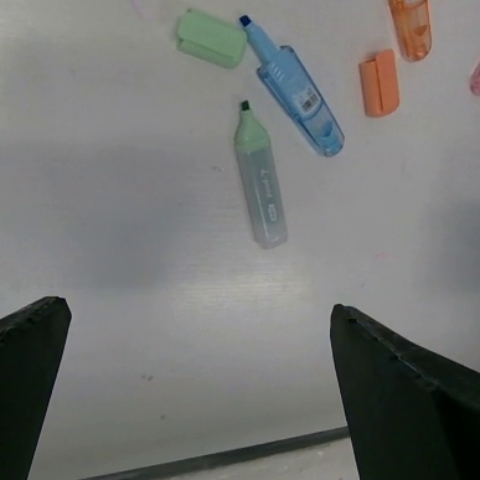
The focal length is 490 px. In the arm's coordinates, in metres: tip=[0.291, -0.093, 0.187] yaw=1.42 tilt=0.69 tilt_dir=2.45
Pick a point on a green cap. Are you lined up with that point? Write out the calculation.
Green cap: pixel (208, 39)
Where the gripper would land if it went straight down: (97, 204)
Gap right in the image ≈ 0.068 m
Gap up in the image ≈ 0.097 m
Image right, in the arm's axes = (cos(yaw), sin(yaw)) = (cos(1.42), sin(1.42)) = (0.150, 0.989)
Image up, in the arm's axes = (-sin(yaw), cos(yaw)) = (-0.989, 0.150)
Move = gap right × image right + gap up × image up = 0.068 × (0.150, 0.989) + 0.097 × (-0.989, 0.150) = (-0.086, 0.082) m
New position = tip + move = (0.291, -0.093) + (-0.086, 0.082) = (0.205, -0.011) m
Length of the move = √((-0.086)² + 0.082²) = 0.119 m
Lined up (within 0.02 m)? 0.119 ≥ 0.02, so no
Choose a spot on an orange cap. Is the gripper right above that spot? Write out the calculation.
Orange cap: pixel (380, 73)
Where the gripper would land if it went straight down: (97, 204)
Gap right in the image ≈ 0.194 m
Gap up in the image ≈ 0.081 m
Image right, in the arm's axes = (cos(yaw), sin(yaw)) = (cos(1.42), sin(1.42)) = (0.150, 0.989)
Image up, in the arm's axes = (-sin(yaw), cos(yaw)) = (-0.989, 0.150)
Move = gap right × image right + gap up × image up = 0.194 × (0.150, 0.989) + 0.081 × (-0.989, 0.150) = (-0.051, 0.204) m
New position = tip + move = (0.291, -0.093) + (-0.051, 0.204) = (0.240, 0.111) m
Length of the move = √((-0.051)² + 0.204²) = 0.210 m
Lined up (within 0.02 m)? 0.210 ≥ 0.02, so no
